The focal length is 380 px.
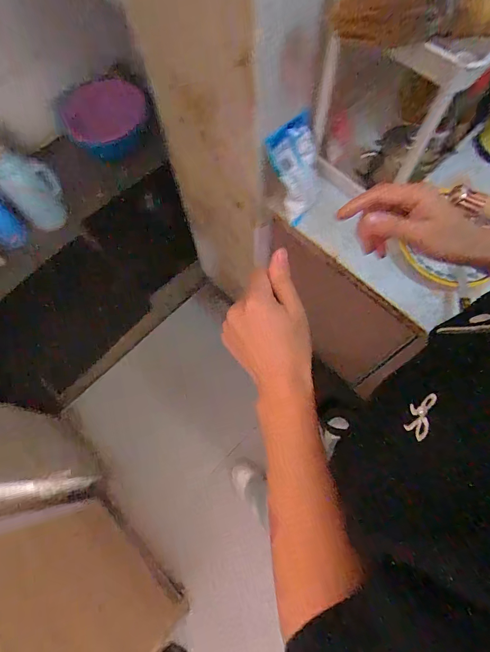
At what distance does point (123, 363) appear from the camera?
1386 millimetres

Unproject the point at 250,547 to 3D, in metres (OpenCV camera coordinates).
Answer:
(0.019, 0.765, 1.294)

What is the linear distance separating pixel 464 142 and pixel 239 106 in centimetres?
45.4

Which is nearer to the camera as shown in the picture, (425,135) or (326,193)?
(425,135)

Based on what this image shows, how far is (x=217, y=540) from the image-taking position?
1274 mm

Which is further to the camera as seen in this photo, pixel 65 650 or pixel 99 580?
pixel 99 580

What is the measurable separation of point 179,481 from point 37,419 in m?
0.509

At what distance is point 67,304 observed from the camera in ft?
4.080

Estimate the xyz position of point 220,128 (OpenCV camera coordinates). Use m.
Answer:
(-0.042, -0.342, 0.649)

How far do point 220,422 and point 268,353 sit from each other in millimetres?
1221

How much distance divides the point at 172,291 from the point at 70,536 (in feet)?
2.798

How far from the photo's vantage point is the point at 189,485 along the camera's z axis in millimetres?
1328

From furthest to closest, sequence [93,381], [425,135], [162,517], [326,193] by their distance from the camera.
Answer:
[93,381] → [162,517] → [326,193] → [425,135]

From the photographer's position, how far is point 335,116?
0.663m

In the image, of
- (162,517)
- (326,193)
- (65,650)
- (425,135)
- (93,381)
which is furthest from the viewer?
(93,381)

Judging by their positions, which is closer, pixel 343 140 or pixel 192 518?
pixel 343 140

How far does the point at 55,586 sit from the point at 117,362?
0.681m

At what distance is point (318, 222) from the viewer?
71.6cm

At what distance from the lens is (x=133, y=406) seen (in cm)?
136.3

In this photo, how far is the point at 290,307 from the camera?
0.299 meters

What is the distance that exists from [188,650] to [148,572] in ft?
0.763

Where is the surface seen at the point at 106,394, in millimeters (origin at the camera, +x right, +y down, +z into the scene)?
(-490, 243, 1329)

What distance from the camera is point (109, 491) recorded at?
1.203 metres
